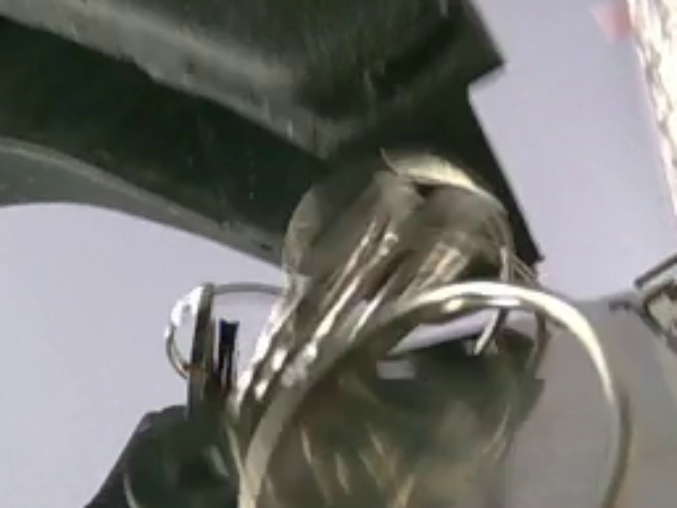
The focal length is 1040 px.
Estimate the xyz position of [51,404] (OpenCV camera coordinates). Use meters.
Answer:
(-0.199, 0.104, 0.699)

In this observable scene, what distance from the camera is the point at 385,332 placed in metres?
0.103

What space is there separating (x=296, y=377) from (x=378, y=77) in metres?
0.038

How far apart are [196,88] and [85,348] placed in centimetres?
65.9

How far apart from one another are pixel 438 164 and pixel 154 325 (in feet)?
2.083

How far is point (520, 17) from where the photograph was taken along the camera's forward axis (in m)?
0.856

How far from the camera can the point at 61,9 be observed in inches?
3.44

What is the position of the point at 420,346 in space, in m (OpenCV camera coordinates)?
(0.009, 0.010, 0.110)

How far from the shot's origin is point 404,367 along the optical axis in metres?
0.107

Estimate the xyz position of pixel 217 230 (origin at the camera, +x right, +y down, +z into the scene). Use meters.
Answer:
(-0.014, -0.003, 0.122)

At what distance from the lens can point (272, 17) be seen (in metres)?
0.076

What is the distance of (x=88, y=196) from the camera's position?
0.143 m

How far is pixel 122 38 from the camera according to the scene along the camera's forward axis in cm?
8.5

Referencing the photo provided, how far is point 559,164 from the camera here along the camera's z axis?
2.618 ft

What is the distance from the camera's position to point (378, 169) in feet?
0.361
